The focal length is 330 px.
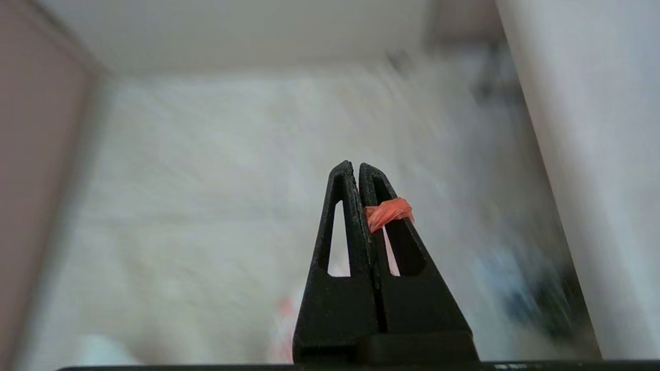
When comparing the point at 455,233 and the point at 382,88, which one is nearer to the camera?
the point at 455,233

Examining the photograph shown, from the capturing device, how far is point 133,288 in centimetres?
83.5

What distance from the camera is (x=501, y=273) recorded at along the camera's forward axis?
657 mm

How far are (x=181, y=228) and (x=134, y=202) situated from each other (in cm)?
15.8

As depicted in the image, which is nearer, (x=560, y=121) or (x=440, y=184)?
(x=560, y=121)

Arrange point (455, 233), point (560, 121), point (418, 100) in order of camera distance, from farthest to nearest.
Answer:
point (418, 100) > point (455, 233) > point (560, 121)

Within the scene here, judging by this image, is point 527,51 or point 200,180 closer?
point 527,51

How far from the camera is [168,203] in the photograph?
0.905 m

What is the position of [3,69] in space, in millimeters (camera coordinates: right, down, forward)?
(-754, -272, 753)

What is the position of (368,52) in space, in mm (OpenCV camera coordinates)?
(101, -374, 915)

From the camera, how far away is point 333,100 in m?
0.970

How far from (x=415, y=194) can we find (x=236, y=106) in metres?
0.586

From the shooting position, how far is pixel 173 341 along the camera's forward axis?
2.487 ft

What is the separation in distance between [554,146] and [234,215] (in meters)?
0.711

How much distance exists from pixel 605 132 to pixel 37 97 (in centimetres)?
117.1

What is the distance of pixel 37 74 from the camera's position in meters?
0.827

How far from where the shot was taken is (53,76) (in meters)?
0.866

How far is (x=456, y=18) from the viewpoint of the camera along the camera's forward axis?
0.814m

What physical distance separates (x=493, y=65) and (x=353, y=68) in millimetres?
407

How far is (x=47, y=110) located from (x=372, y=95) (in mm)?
865

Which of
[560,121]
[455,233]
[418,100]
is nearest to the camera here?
[560,121]

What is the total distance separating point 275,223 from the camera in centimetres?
85.0

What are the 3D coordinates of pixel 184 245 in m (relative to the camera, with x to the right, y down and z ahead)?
(-0.394, 0.154, 0.881)
